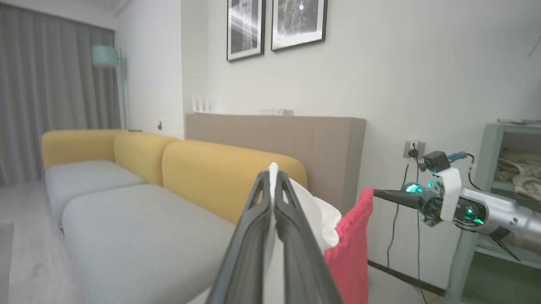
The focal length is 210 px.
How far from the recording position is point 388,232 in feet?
3.760

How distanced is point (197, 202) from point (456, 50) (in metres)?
1.550

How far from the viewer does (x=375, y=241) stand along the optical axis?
119.6cm

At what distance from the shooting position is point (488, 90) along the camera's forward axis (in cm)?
82.9

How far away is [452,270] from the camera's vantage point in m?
0.854

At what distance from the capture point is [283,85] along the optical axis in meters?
1.474

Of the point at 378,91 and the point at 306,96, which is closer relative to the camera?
the point at 378,91

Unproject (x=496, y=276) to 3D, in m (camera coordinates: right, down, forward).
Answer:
(0.959, 0.494, 0.806)

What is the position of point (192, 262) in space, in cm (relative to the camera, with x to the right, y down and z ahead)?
(-26.9, 35.4, 70.7)

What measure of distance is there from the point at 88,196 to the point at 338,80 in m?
1.656

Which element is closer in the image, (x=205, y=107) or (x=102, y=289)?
(x=102, y=289)

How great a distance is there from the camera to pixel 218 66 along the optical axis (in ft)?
6.226

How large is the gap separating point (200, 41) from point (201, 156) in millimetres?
1276

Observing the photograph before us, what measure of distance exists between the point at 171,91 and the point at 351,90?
162.2 centimetres

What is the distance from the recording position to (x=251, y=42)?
5.193 feet

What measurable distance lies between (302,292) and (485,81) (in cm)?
125.4

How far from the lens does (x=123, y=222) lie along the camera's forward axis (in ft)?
2.982

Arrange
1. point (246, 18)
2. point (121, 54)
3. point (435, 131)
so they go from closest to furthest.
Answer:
1. point (435, 131)
2. point (246, 18)
3. point (121, 54)

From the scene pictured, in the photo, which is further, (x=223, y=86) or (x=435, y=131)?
(x=223, y=86)

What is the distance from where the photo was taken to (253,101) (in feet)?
5.495

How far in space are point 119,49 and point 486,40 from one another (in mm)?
3781

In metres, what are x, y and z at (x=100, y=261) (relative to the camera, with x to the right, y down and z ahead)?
(-0.591, 0.351, 0.688)

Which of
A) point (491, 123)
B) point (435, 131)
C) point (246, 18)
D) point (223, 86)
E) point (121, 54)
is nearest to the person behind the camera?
point (491, 123)
